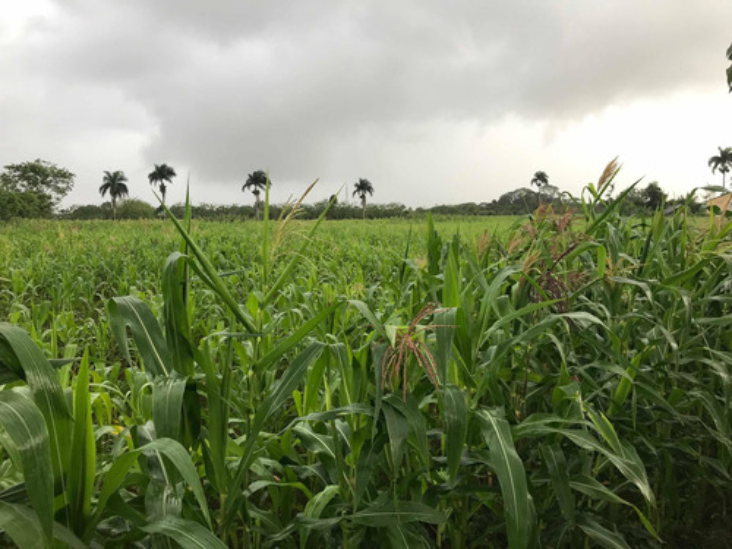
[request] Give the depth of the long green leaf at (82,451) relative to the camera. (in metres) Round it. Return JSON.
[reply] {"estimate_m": 1.84}
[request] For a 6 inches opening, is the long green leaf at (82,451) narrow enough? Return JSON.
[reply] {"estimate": true}
